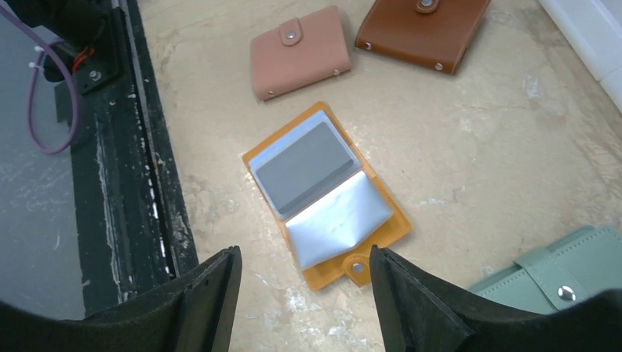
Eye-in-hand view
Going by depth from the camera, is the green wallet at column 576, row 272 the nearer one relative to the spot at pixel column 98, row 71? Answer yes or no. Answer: Yes.
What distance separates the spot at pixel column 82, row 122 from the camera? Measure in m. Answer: Around 0.46 m.
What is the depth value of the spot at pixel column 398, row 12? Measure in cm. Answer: The camera is 34 cm from the spot at pixel column 398, row 12.
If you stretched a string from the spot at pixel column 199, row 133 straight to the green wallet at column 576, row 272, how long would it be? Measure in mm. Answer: roughly 372 mm
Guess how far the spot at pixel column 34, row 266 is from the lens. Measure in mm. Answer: Maybe 416 mm.
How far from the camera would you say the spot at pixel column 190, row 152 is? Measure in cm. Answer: About 39 cm from the camera.
